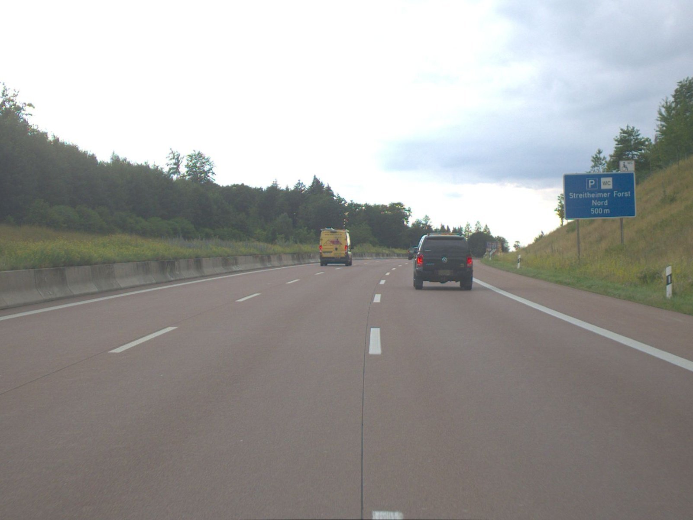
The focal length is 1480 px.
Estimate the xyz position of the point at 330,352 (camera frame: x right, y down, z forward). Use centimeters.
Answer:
(-22, 122, 1967)

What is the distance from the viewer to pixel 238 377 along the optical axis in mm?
16320

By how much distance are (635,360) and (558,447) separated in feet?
27.7

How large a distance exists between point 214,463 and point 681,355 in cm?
1128

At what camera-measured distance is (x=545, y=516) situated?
27.0 feet

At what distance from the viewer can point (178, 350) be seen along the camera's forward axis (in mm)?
20063

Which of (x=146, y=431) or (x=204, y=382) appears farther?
(x=204, y=382)

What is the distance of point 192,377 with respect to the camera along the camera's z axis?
16271 millimetres

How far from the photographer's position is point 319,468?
988 cm

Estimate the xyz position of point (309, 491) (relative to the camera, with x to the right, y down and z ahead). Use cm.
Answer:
(-22, 138, 892)

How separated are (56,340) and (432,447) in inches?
466

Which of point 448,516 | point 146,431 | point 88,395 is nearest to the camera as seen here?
point 448,516

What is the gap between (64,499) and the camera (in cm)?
865

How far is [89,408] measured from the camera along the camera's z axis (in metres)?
13.2

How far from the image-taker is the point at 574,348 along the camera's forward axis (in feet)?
69.8

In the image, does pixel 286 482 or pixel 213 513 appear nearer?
pixel 213 513

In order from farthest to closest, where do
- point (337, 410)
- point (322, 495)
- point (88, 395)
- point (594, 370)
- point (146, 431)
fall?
1. point (594, 370)
2. point (88, 395)
3. point (337, 410)
4. point (146, 431)
5. point (322, 495)

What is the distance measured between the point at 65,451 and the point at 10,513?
95.5 inches

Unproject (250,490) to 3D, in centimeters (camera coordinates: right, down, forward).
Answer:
(-58, 138, 897)

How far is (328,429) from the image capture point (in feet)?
39.0

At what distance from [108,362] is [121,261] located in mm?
28580

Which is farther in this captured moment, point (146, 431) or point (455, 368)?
point (455, 368)

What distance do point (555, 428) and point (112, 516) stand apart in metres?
4.95
